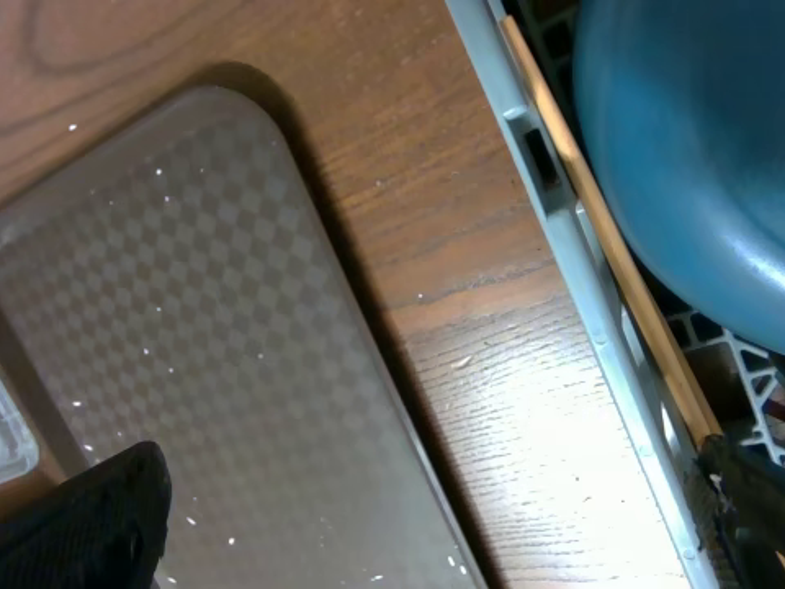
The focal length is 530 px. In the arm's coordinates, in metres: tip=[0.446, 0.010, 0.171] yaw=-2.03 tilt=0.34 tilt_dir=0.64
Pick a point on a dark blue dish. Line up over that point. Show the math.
Dark blue dish: pixel (769, 182)
Where the gripper would land: (533, 268)
Error right in the picture ~ 0.068 m
Error up in the picture ~ 0.049 m
Picture right, in the arm's axes = (cos(yaw), sin(yaw)) = (cos(-2.03), sin(-2.03)) = (-0.443, -0.896)
Picture up, in the arm's axes = (-sin(yaw), cos(yaw)) = (0.896, -0.443)
Move = error right * picture right + error up * picture up = 0.068 * (-0.443, -0.896) + 0.049 * (0.896, -0.443) = (0.014, -0.083) m
Goal = tip + move = (0.446, 0.010) + (0.014, -0.083) = (0.460, -0.073) m
Distance to move = sqrt(0.014**2 + (-0.083)**2) = 0.084 m
Lined up before the move (within 0.02 m)? 0.084 >= 0.02, so no
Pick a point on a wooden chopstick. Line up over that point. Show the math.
Wooden chopstick: pixel (607, 223)
Where the gripper would land: (533, 268)
Error right in the picture ~ 0.030 m
Error up in the picture ~ 0.035 m
Picture right, in the arm's axes = (cos(yaw), sin(yaw)) = (cos(-2.03), sin(-2.03)) = (-0.443, -0.896)
Picture up, in the arm's axes = (-sin(yaw), cos(yaw)) = (0.896, -0.443)
Move = error right * picture right + error up * picture up = 0.030 * (-0.443, -0.896) + 0.035 * (0.896, -0.443) = (0.018, -0.042) m
Goal = tip + move = (0.446, 0.010) + (0.018, -0.042) = (0.464, -0.032) m
Distance to move = sqrt(0.018**2 + (-0.042)**2) = 0.046 m
Lined up before the move (within 0.02 m)? 0.046 >= 0.02, so no
